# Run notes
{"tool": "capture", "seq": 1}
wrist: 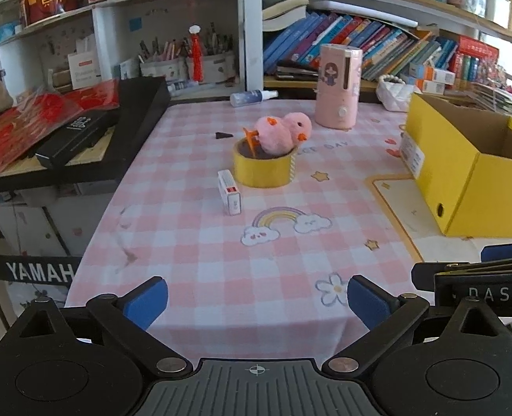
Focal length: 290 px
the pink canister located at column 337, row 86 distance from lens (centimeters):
49.4
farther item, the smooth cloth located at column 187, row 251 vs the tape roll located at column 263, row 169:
tape roll
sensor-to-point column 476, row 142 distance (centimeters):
42.2
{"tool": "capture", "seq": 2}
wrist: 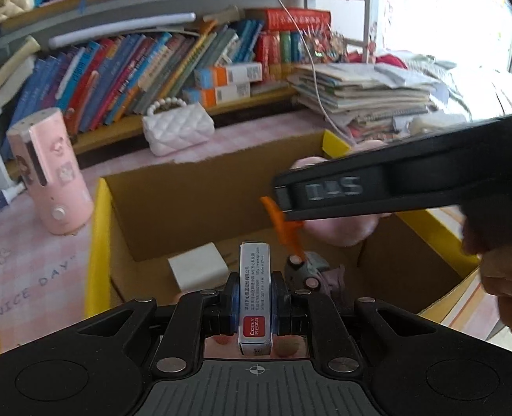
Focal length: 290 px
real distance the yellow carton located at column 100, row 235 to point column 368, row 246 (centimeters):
23.8
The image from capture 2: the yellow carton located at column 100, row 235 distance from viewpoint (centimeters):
19.0
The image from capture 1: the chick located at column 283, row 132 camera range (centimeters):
36.1
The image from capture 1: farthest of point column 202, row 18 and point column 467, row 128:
point column 202, row 18
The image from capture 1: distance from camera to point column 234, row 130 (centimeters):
53.6
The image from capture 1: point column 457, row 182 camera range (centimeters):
27.8
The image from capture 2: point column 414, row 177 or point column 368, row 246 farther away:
point column 368, row 246
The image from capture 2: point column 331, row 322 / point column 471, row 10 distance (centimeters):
225.3
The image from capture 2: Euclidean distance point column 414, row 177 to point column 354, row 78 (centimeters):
50.2
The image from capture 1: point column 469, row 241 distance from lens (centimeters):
29.7
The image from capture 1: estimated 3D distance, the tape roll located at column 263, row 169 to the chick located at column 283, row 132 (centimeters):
5.4
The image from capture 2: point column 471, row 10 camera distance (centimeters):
121.2
